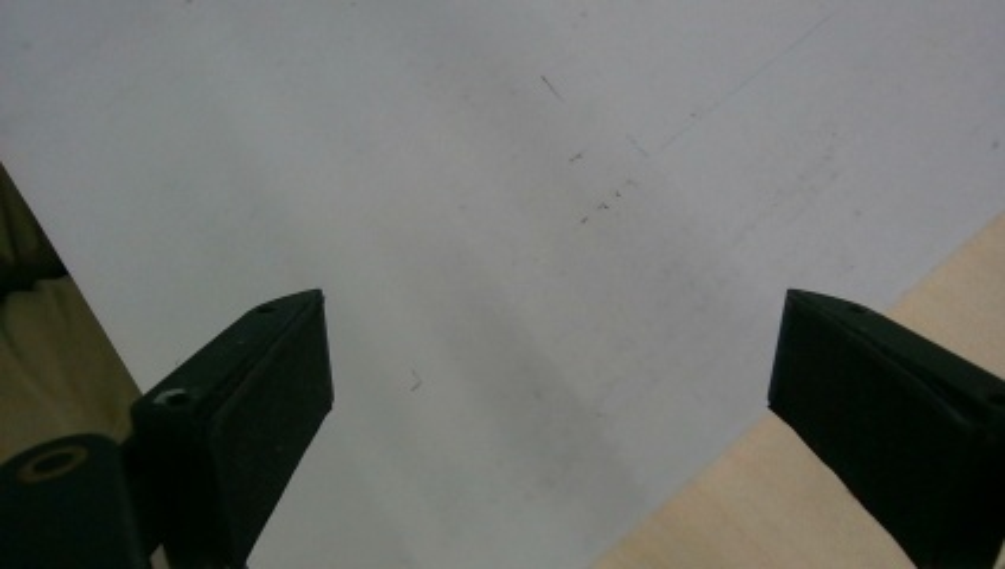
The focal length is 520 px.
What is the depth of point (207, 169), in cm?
24.9
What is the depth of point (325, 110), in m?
0.254
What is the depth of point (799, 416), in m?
0.091
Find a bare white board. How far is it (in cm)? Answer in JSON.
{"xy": [498, 214], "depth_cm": 24.0}
